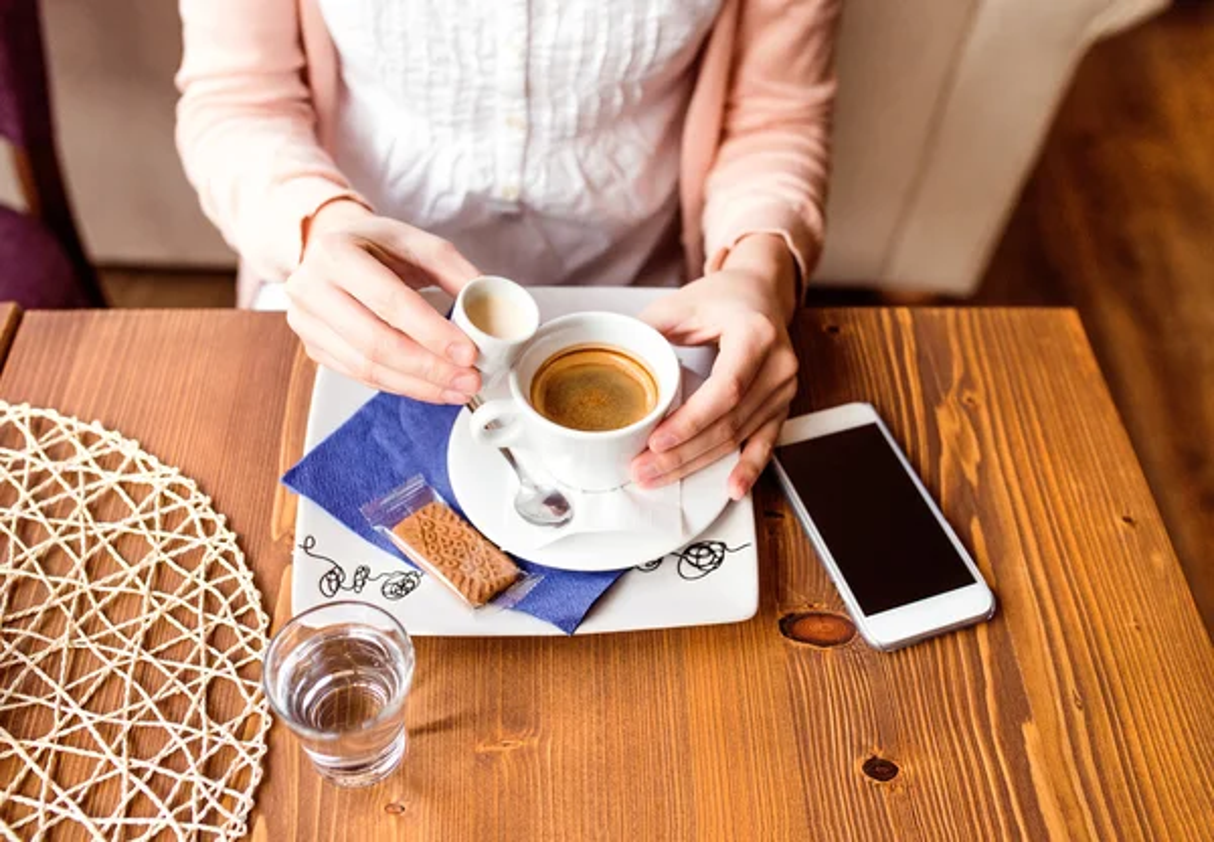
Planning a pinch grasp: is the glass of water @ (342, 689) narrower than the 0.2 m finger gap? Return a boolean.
True
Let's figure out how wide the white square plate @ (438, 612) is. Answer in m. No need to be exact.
0.23 m.
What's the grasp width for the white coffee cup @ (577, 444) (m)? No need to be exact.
0.09 m.
